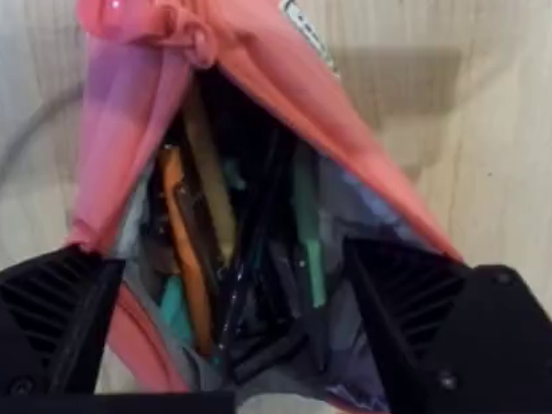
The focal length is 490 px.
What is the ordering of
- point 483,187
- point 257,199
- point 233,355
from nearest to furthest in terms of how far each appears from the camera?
1. point 257,199
2. point 233,355
3. point 483,187

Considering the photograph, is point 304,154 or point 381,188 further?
point 304,154

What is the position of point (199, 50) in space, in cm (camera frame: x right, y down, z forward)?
(-2.4, -5.0, 15.5)

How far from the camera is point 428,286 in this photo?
170mm

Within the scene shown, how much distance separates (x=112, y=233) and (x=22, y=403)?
0.07 meters

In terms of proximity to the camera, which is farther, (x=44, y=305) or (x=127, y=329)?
(x=127, y=329)

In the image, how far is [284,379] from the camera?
0.24 m

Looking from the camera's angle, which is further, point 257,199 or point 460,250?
point 460,250

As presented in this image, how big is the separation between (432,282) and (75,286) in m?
0.12

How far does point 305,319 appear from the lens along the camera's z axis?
0.23 meters

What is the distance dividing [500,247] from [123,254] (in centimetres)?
20.0

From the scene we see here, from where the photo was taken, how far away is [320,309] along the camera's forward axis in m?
0.23

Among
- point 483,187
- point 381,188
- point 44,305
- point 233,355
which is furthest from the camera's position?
point 483,187

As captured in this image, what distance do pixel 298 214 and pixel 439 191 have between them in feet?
0.28

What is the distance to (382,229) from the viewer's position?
0.616 ft

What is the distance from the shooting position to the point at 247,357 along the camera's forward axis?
239 mm

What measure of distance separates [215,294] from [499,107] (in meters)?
0.16

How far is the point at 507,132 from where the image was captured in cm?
25.4

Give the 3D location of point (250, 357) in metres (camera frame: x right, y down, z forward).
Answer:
(-0.013, 0.074, 0.238)

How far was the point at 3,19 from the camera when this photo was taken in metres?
0.21

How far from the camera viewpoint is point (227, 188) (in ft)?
0.71

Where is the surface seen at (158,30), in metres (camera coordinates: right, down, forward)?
(-0.036, -0.055, 0.149)

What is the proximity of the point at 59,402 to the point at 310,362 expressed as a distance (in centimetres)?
14.5
